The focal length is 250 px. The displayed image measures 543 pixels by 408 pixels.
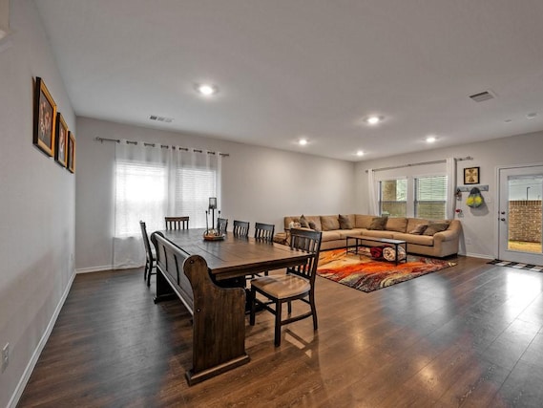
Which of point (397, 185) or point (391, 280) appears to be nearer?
point (391, 280)

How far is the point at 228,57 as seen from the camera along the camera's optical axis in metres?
2.49

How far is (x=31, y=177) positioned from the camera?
1.82 m

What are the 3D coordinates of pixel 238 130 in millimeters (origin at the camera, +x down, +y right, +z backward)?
(-1421, -653, -4883)

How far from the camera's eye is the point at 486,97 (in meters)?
3.40

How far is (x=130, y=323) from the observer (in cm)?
250

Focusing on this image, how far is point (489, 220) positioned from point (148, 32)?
274 inches

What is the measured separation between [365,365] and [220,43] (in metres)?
2.92

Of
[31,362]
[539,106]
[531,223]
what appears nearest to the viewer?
[31,362]

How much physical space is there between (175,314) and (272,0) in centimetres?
296

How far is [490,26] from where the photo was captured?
2.07 metres

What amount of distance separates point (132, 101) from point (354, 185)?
6.91 metres

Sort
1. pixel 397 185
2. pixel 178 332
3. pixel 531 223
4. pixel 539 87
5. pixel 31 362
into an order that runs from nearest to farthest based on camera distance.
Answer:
pixel 31 362
pixel 178 332
pixel 539 87
pixel 531 223
pixel 397 185

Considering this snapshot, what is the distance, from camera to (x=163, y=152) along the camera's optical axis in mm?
4822

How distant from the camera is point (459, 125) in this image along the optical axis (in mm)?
4582

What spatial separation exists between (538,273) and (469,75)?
3910mm

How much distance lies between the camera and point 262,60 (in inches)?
100.0

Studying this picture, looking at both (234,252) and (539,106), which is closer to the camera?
(234,252)

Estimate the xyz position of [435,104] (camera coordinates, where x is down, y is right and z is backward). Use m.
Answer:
(-1.41, 2.32, -3.63)

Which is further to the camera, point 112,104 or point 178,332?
point 112,104

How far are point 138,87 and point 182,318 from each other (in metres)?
2.77

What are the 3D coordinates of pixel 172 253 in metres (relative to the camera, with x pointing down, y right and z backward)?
(0.49, -0.99, -2.49)

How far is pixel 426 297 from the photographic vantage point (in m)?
3.29
